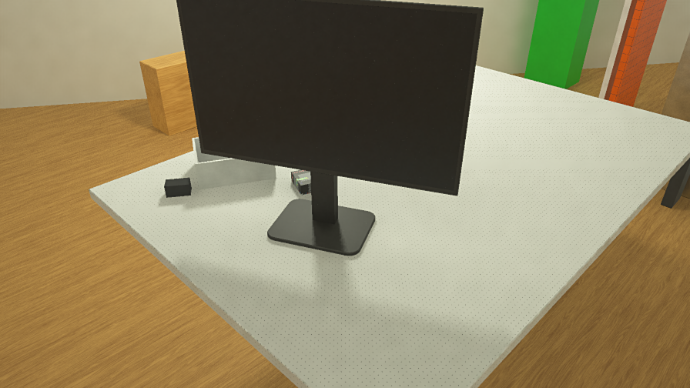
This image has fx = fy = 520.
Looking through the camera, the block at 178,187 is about 1.30 m away.
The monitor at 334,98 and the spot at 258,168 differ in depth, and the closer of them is the monitor at 334,98.
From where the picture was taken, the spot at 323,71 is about 1.00 m away.
